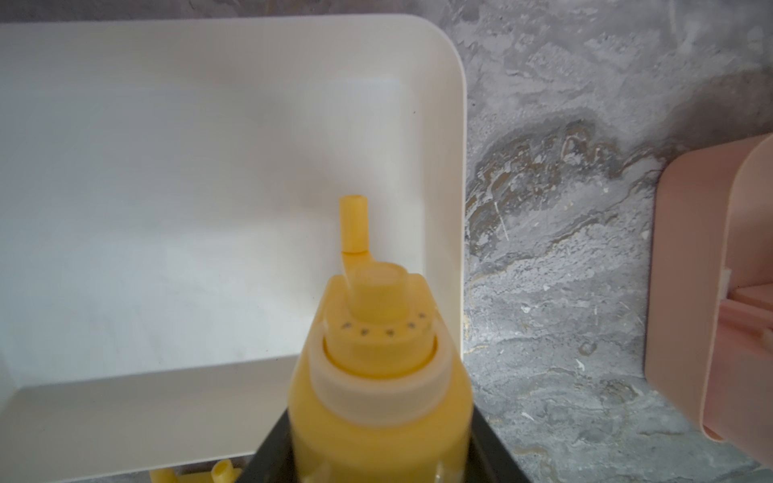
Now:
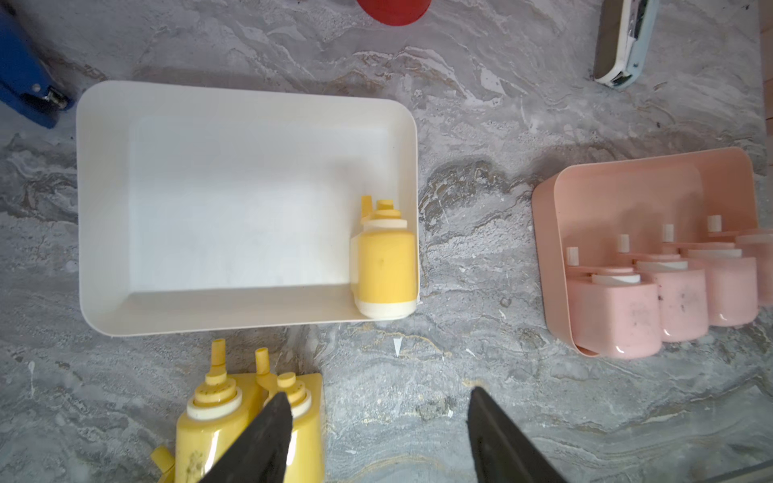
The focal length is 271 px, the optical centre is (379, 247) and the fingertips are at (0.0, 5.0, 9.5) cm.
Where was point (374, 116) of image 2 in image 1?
[377, 49]
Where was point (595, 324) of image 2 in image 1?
[749, 413]
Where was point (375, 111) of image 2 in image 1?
[379, 39]
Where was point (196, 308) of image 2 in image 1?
[118, 407]
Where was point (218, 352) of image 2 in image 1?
[163, 481]
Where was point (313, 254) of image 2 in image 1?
[286, 310]
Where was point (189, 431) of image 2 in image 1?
out of view
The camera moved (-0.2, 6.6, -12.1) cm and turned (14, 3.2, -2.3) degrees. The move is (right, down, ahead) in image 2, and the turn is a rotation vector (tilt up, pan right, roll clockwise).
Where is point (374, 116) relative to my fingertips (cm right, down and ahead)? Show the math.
In image 1: (377, 49)
Lens distortion: small, but non-square pixels can throw off triangulation
Estimated depth ≈ 25.9 cm
Right of the camera ≈ -0.5 cm
Down from the camera ≈ -11.7 cm
From the fingertips = (right, down, depth) - fingertips = (-0.5, -11.7, 25.9) - (0.0, 5.0, 9.5) = (-0.5, -16.7, 16.4) cm
Between the fingers? no
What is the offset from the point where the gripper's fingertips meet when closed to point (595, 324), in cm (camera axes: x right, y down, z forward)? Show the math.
In image 1: (749, 413)
Lens distortion: small
Without the rotation = (749, 413) rotated by (-14, -3.2, 2.3) degrees = (770, 521)
Shift in y = 521 - 324 = 197 px
Pixels from centre = 521 - 247 = 274 px
Depth = (focal length · move down - pixels from centre · move ahead) / shift = (271 · 6.6 - 274 · (-12.1)) / 197 = (1788.6 - (-3315.4)) / 197 = 5104 / 197 = 25.9 cm
Right of the camera ≈ 20.7 cm
Down from the camera ≈ 6.9 cm
From the fingertips = (right, down, depth) - fingertips = (20.7, 6.9, 25.9) - (0.0, 5.0, 9.5) = (20.7, 1.9, 16.4) cm
Between the fingers? no
